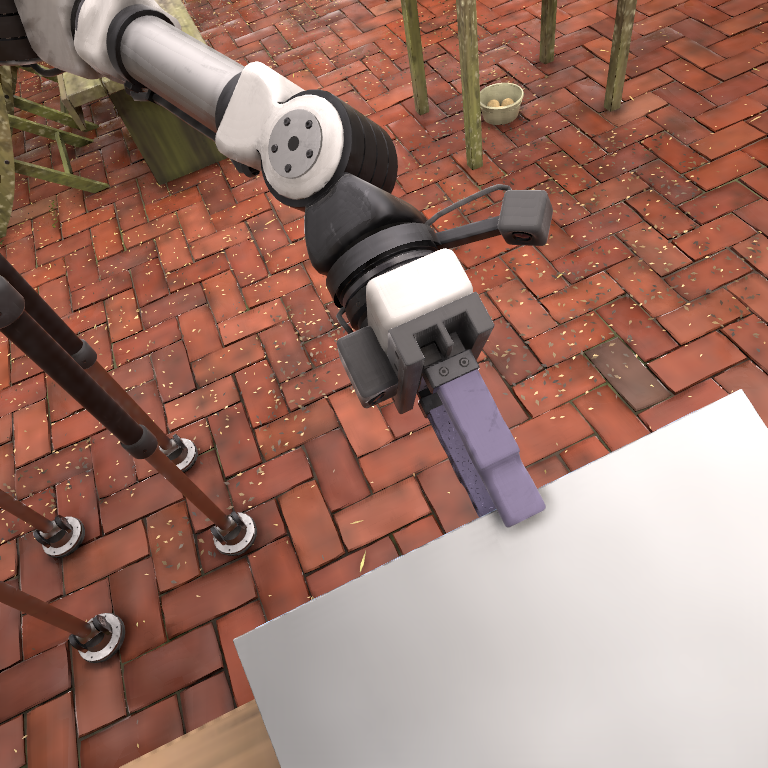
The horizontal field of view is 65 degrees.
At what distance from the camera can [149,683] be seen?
119.8 centimetres

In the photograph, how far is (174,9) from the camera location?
6.706ft

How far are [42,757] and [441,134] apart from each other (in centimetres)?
204.3

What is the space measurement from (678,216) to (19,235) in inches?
87.26

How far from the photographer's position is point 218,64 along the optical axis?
386mm

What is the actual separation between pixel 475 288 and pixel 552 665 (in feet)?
4.77

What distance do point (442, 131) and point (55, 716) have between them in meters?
1.99

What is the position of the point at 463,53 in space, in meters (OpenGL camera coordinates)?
(0.220, 0.916, -1.661)

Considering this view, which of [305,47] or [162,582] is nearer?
[162,582]

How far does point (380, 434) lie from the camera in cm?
143.9

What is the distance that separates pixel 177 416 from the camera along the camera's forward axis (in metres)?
1.58

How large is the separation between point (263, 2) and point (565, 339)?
257.8cm

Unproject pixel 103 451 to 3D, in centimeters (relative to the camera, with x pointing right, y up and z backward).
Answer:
(-72.7, -17.5, -155.2)

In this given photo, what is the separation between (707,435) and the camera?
0.30 m

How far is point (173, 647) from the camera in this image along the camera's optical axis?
1230mm

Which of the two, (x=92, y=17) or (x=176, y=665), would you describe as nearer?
(x=92, y=17)

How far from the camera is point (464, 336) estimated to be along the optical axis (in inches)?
11.86

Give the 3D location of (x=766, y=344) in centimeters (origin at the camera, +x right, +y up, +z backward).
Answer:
(89.5, 9.2, -140.1)

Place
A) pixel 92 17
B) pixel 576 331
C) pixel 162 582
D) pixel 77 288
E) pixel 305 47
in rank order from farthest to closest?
pixel 305 47 → pixel 77 288 → pixel 576 331 → pixel 162 582 → pixel 92 17

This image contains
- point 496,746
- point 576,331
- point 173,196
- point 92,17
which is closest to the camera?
point 496,746

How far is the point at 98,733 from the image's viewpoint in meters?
1.16

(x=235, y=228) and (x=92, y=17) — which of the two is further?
(x=235, y=228)

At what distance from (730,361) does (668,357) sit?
0.13 metres
